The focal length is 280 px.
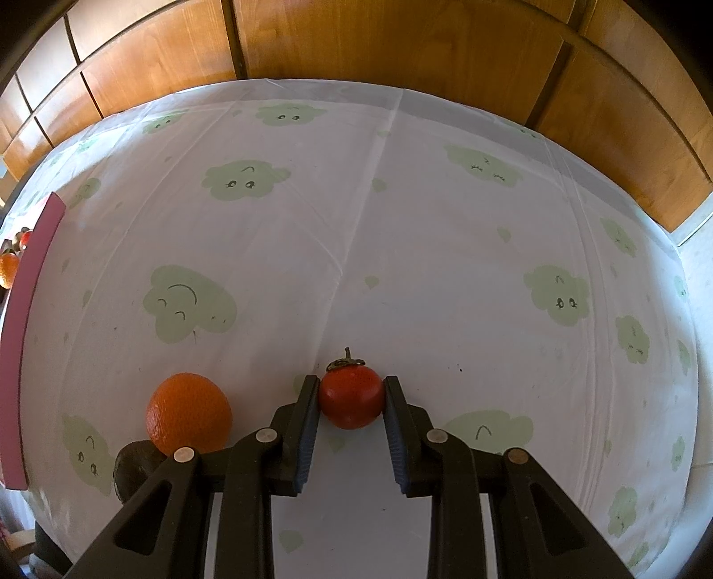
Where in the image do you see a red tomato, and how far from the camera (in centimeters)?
[351,397], 10.6 centimeters

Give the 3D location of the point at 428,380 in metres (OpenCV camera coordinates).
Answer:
(0.038, 0.034, 0.128)

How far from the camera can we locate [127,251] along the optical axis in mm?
145

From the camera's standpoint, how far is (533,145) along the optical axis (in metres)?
0.214

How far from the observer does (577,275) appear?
15.7cm

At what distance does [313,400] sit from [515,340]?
0.381ft

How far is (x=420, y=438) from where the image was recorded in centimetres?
8.0

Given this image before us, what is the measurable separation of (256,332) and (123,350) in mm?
91

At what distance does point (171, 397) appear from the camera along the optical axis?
0.285ft

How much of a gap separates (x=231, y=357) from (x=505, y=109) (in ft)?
1.244

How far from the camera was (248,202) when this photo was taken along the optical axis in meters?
0.162

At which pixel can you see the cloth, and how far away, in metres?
(401,222), 0.160 metres

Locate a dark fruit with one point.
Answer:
(134, 468)

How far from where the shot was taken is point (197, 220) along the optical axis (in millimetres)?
156

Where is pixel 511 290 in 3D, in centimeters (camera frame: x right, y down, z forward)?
(9.9, -1.3, 14.8)

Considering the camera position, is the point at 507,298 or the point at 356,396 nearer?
the point at 356,396

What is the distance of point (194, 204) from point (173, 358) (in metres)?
0.109

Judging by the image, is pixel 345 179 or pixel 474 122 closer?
pixel 345 179

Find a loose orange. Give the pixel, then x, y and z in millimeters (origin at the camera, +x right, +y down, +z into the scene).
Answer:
[190,412], at (-62, 39, 87)

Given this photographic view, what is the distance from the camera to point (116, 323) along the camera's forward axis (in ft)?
0.417

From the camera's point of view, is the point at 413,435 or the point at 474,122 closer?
the point at 413,435
